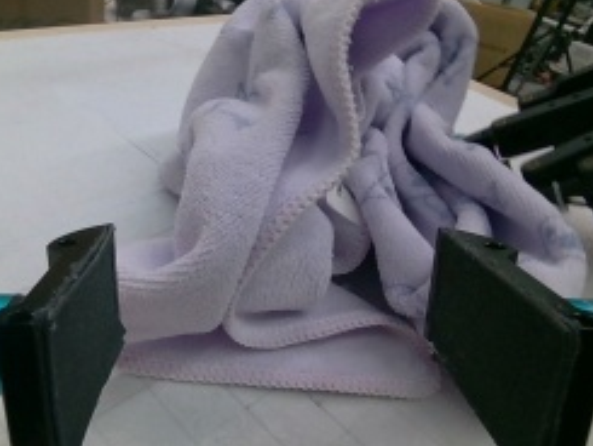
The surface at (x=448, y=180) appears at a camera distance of 8.0 inches.
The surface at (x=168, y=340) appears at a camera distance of 6.6 inches.
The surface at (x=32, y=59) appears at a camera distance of 12.8 inches.
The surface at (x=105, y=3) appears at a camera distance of 84.5 inches.
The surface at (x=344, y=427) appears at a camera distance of 6.3 inches.
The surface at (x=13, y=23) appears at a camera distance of 79.2 inches.
